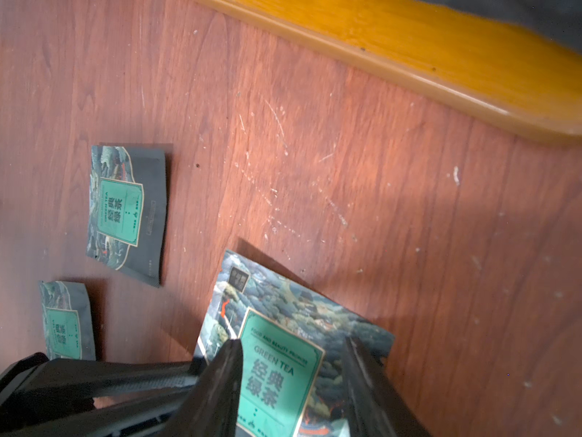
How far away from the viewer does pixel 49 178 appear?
221mm

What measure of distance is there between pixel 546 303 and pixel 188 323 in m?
0.154

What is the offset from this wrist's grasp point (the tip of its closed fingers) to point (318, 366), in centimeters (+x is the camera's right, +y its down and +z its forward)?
(1.0, 0.7, 0.6)

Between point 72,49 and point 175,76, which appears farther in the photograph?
point 72,49

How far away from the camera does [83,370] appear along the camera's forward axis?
11.9 cm

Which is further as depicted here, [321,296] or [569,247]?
[321,296]

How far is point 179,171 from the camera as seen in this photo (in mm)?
143

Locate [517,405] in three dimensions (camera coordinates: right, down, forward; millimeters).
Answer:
(70, 53, 76)

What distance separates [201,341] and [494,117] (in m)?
0.155

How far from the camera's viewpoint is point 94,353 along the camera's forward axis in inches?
7.14

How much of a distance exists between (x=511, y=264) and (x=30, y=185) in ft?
1.196

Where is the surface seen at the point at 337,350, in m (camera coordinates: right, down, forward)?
(0.018, 0.049, 0.098)

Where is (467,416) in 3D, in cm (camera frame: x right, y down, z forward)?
(5.8, 6.1, 8.1)

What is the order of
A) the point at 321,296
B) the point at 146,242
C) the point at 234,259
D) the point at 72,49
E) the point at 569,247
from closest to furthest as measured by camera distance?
the point at 569,247 → the point at 321,296 → the point at 234,259 → the point at 146,242 → the point at 72,49

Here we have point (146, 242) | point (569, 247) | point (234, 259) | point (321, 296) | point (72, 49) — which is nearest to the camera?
point (569, 247)

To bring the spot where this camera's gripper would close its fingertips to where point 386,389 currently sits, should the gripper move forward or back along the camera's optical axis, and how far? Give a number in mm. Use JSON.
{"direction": "back", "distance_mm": 24}

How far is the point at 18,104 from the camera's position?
0.252 m

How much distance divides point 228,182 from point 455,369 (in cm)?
11.8

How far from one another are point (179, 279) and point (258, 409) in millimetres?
76

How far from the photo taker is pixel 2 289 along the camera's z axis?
0.278 m

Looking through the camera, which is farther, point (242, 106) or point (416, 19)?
point (242, 106)

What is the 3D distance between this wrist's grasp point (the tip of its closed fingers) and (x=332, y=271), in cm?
3.3

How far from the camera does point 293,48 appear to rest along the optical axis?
4.28 inches

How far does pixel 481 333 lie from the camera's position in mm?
79

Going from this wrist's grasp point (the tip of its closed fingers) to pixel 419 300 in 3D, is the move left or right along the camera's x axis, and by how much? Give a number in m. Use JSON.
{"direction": "right", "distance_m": 0.044}

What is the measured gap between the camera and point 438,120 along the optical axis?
0.084 metres

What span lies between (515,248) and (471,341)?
31 millimetres
